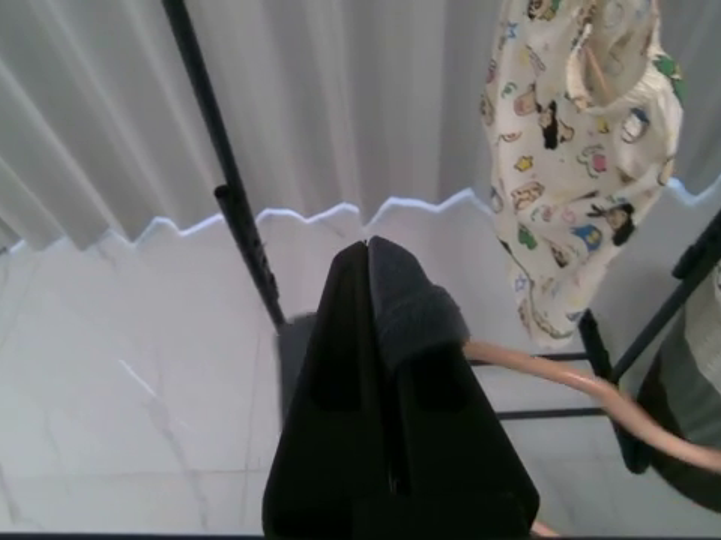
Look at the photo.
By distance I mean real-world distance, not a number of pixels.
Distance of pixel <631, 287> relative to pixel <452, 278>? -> About 0.48 metres
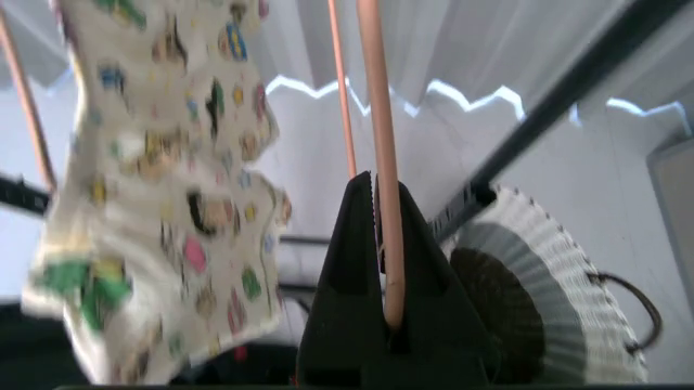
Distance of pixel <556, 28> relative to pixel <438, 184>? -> About 0.55 metres
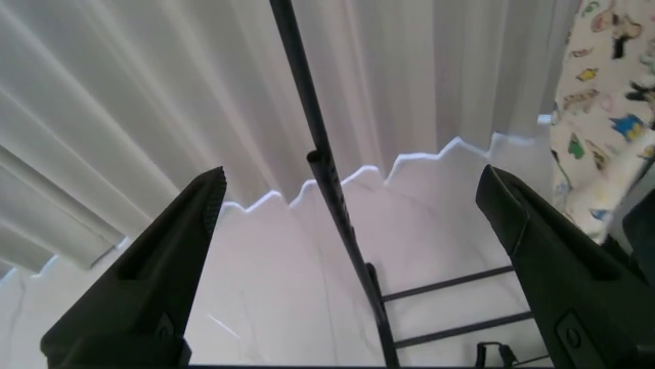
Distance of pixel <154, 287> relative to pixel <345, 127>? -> About 1.17 metres
